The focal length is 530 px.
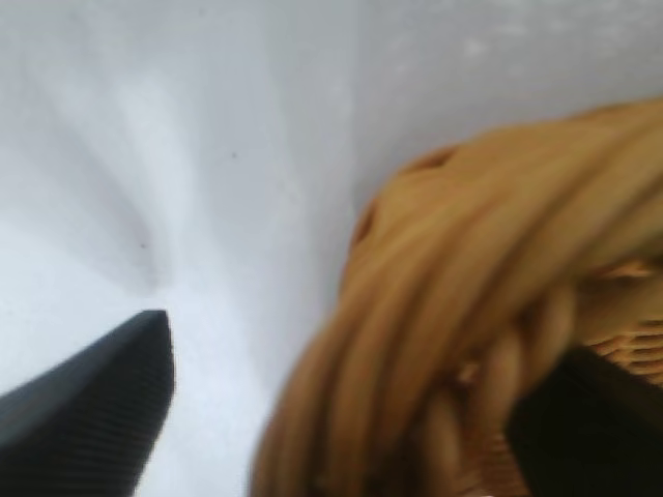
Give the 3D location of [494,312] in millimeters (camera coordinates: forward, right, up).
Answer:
(89, 26, -13)

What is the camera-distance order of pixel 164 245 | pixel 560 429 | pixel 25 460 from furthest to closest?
pixel 164 245 → pixel 560 429 → pixel 25 460

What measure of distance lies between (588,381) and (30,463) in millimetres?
80

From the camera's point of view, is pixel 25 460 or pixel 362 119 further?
pixel 362 119

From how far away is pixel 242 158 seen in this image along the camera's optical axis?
13.8 centimetres

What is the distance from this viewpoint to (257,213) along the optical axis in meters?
0.14

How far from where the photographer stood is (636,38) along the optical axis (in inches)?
5.83

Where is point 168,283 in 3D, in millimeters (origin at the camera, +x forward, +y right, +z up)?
(147, -46, -13)

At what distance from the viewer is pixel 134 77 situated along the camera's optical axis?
0.12 meters

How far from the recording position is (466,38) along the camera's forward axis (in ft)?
0.45

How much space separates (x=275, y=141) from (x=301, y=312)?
53mm

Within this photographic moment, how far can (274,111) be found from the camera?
0.13m

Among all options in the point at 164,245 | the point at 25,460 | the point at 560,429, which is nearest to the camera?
the point at 25,460

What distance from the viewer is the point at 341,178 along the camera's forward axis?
0.479 ft

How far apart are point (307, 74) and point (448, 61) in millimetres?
37

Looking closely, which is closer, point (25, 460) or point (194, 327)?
point (25, 460)

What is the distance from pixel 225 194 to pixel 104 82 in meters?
0.04

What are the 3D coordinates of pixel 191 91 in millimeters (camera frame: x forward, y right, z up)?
(128, -35, 34)

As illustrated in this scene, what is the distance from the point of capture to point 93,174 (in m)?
0.13

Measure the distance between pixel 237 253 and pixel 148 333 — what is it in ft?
0.14

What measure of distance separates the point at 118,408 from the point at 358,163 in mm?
84

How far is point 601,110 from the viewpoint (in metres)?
0.15

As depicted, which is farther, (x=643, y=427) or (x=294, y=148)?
(x=294, y=148)
